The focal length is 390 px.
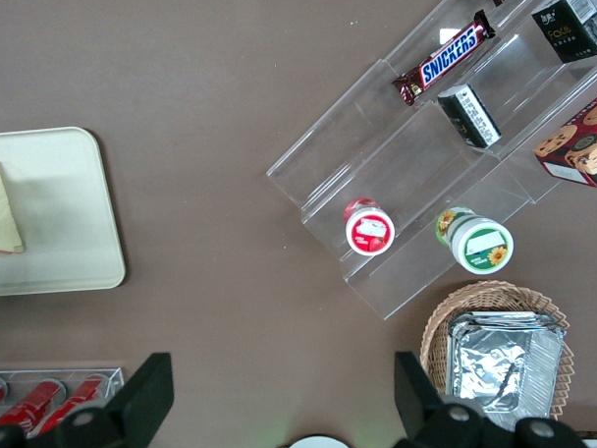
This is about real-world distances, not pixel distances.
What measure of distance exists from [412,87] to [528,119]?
19.4 centimetres

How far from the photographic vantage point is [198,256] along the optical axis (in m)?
0.636

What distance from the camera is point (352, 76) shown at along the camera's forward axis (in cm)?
54.8

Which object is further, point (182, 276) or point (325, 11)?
point (182, 276)

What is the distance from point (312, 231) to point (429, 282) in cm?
19.2

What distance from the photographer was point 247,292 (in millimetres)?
648

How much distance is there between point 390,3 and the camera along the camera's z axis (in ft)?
1.706

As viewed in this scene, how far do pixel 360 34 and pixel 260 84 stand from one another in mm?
154

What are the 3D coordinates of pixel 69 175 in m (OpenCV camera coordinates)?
(-0.350, -0.074, 0.610)

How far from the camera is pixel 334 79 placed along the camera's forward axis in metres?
0.551

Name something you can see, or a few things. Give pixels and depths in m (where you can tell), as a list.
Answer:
- sandwich (5, 209)
- stepped display (432, 165): 0.581 m
- tray (63, 203): 0.625 m

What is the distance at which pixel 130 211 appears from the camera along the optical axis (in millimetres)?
622

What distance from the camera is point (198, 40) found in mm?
546

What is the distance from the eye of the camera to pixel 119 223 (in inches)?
24.72

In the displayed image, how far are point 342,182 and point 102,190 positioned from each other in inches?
14.49

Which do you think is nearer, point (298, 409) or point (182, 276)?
point (182, 276)

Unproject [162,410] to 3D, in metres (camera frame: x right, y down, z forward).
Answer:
(-0.046, 0.063, 0.134)
